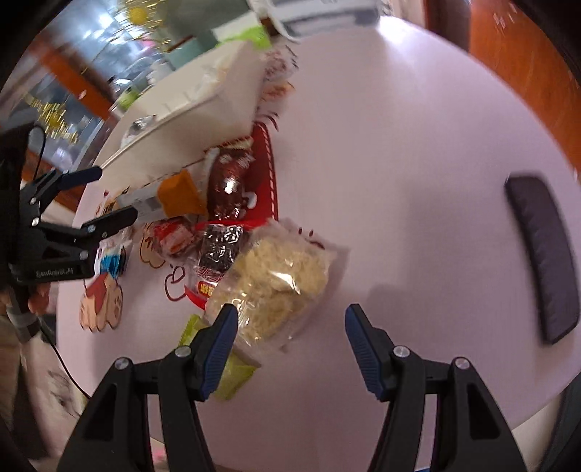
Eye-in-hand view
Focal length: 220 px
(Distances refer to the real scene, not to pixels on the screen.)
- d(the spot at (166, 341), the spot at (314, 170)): 22.8 centimeters
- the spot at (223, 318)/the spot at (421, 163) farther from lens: the spot at (421, 163)
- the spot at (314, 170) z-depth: 19.9 centimeters
